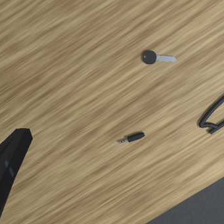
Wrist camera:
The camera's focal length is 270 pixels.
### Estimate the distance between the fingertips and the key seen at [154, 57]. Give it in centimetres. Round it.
about 28 cm

